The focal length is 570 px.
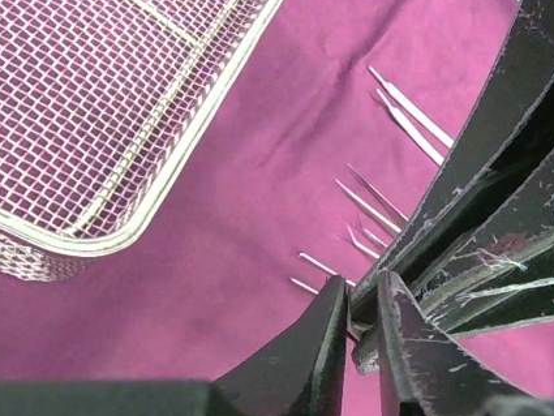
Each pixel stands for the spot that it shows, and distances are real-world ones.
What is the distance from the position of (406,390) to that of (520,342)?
1.173 feet

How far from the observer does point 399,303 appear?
0.116 metres

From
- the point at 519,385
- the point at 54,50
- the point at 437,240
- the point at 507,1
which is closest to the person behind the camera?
the point at 437,240

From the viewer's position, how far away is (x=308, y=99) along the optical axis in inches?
14.72

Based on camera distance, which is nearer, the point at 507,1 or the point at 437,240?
the point at 437,240

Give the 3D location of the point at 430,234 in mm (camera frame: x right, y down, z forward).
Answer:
(40, 7, 143)

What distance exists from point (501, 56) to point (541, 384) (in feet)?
1.080

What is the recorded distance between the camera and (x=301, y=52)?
1.271 feet

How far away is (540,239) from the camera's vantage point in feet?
0.400

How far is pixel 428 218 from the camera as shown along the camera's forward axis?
14.4cm

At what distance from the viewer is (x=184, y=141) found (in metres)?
0.242

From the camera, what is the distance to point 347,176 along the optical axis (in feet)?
1.206

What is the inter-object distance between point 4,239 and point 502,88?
0.567 feet

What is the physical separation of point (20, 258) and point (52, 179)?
6.2cm

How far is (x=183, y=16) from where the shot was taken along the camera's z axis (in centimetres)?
35.0

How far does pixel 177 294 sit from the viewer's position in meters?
0.285

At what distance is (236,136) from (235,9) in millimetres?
93

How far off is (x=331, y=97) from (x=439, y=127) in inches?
4.03

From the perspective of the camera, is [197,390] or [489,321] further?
[489,321]

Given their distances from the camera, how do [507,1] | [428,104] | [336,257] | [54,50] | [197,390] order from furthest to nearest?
[507,1] > [428,104] > [336,257] > [54,50] > [197,390]

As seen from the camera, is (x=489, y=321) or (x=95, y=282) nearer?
(x=489, y=321)

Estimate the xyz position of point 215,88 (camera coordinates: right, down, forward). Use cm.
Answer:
(-2.6, -5.4, 26.1)

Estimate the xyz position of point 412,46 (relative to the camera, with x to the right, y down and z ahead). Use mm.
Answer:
(111, -132, 450)
